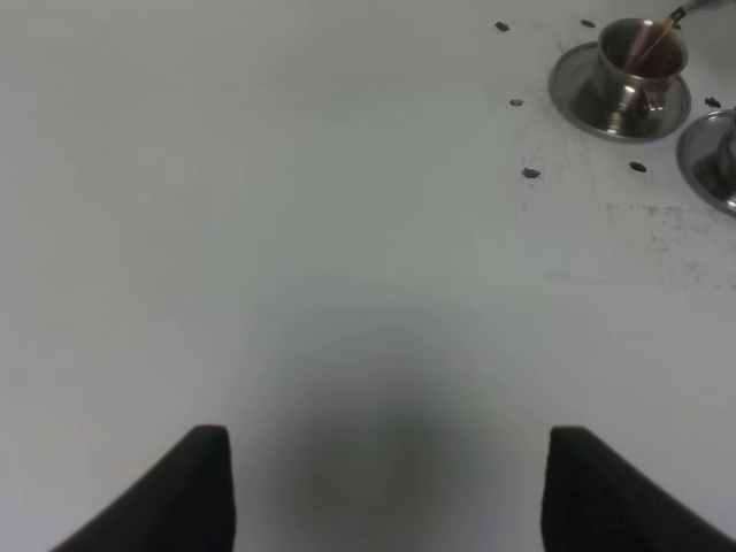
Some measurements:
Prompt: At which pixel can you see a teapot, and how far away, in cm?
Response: can't see any teapot

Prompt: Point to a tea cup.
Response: x=641, y=60

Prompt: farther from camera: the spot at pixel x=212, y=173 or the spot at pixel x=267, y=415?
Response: the spot at pixel x=212, y=173

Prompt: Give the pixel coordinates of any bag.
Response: not in view

